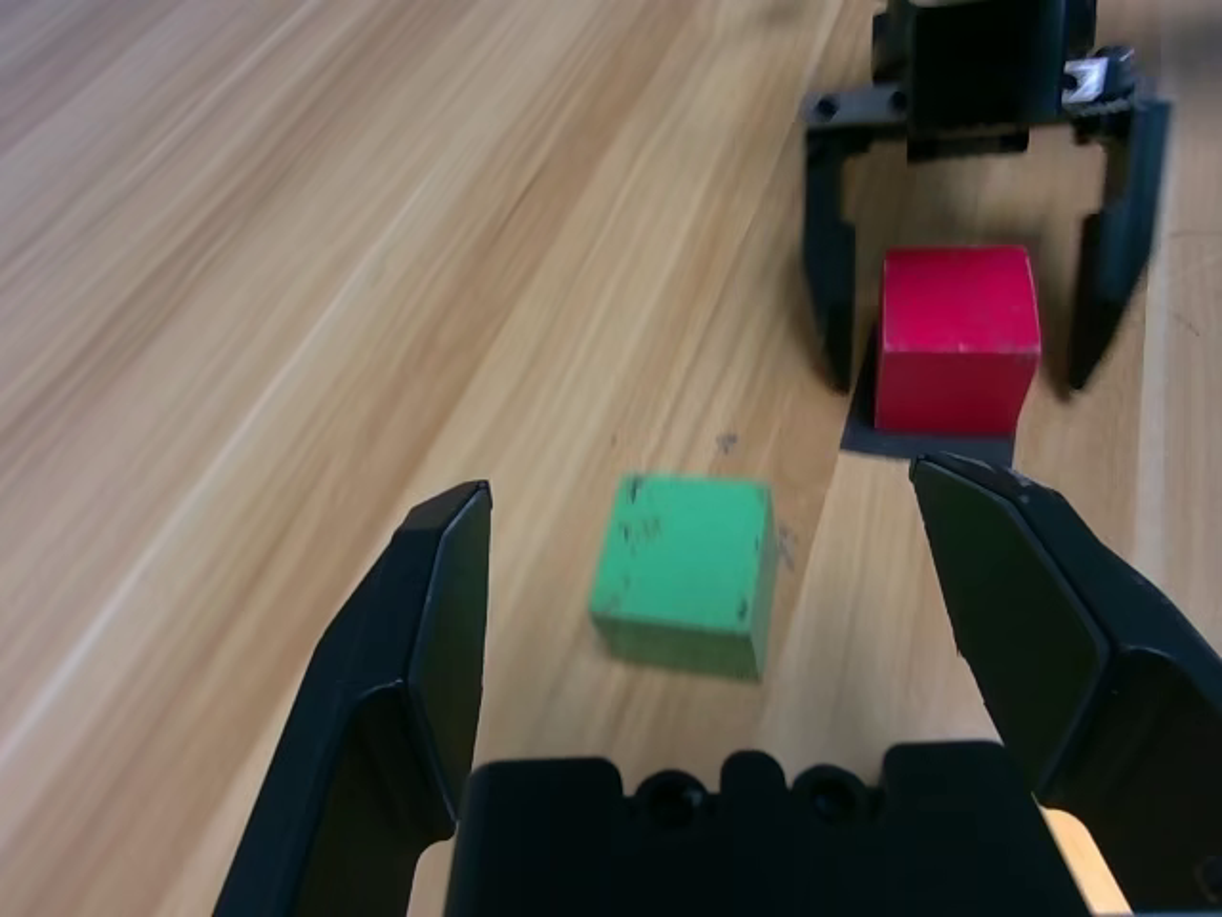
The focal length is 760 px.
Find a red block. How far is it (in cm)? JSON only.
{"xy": [961, 319], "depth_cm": 20.7}
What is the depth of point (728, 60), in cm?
37.0
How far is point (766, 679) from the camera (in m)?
0.201
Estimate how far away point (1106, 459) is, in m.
0.215
